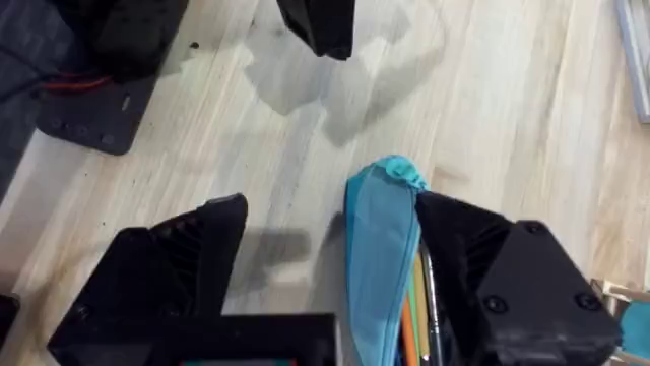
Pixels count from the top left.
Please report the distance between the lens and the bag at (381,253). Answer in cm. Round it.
31

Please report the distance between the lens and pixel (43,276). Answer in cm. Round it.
29

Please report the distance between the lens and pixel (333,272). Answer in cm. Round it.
36

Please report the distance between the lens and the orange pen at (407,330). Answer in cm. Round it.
33

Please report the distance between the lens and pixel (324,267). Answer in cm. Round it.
36

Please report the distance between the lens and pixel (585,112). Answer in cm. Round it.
47

